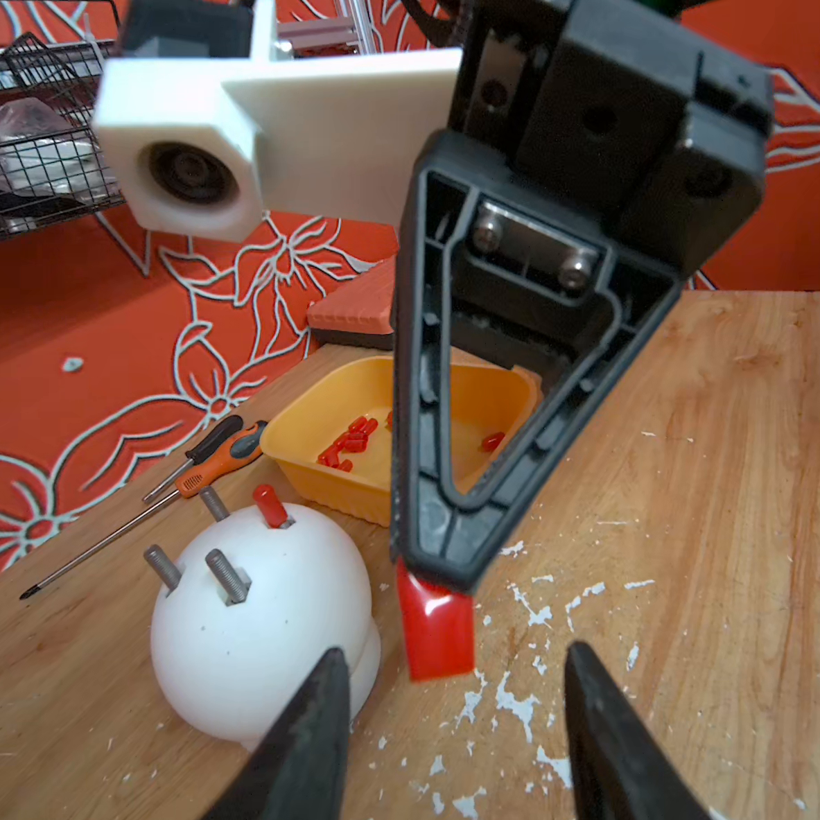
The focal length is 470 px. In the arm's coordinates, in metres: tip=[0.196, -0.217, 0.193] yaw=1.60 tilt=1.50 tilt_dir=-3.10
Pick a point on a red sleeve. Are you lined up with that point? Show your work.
Red sleeve: pixel (267, 502)
Going straight down, the gripper lands at: (450, 666)
Offset right in the image ≈ -0.112 m
Offset up in the image ≈ 0.132 m
Image right, in the arm's axes = (cos(yaw), sin(yaw)) = (cos(1.60), sin(1.60)) = (-0.029, 1.000)
Image up, in the arm's axes = (-sin(yaw), cos(yaw)) = (-1.000, -0.029)
Move = offset right × image right + offset up × image up = -0.112 × (-0.029, 1.000) + 0.132 × (-1.000, -0.029) = (-0.129, -0.116) m
New position = tip + move = (0.196, -0.217) + (-0.129, -0.116) = (0.067, -0.333) m
Length of the move = √((-0.129)² + (-0.116)²) = 0.173 m
Lined up (within 0.02 m)? 0.173 ≥ 0.02, so no
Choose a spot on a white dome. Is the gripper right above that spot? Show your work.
White dome: pixel (260, 613)
Going straight down, the gripper lands at: (450, 666)
Offset right in the image ≈ -0.112 m
Offset up in the image ≈ 0.088 m
Image right, in the arm's axes = (cos(yaw), sin(yaw)) = (cos(1.60), sin(1.60)) = (-0.029, 1.000)
Image up, in the arm's axes = (-sin(yaw), cos(yaw)) = (-1.000, -0.029)
Move = offset right × image right + offset up × image up = -0.112 × (-0.029, 1.000) + 0.088 × (-1.000, -0.029) = (-0.085, -0.115) m
New position = tip + move = (0.196, -0.217) + (-0.085, -0.115) = (0.111, -0.332) m
Length of the move = √((-0.085)² + (-0.115)²) = 0.143 m
Lined up (within 0.02 m)? 0.143 ≥ 0.02, so no
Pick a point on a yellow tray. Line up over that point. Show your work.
Yellow tray: pixel (323, 419)
Going straight down, the gripper lands at: (450, 666)
Offset right in the image ≈ -0.173 m
Offset up in the image ≈ 0.366 m
Image right, in the arm's axes = (cos(yaw), sin(yaw)) = (cos(1.60), sin(1.60)) = (-0.029, 1.000)
Image up, in the arm's axes = (-sin(yaw), cos(yaw)) = (-1.000, -0.029)
Move = offset right × image right + offset up × image up = -0.173 × (-0.029, 1.000) + 0.366 × (-1.000, -0.029) = (-0.361, -0.184) m
New position = tip + move = (0.196, -0.217) + (-0.361, -0.184) = (-0.165, -0.401) m
Length of the move = √((-0.361)² + (-0.184)²) = 0.405 m
Lined up already (within 0.02 m)? 0.405 ≥ 0.02, so no
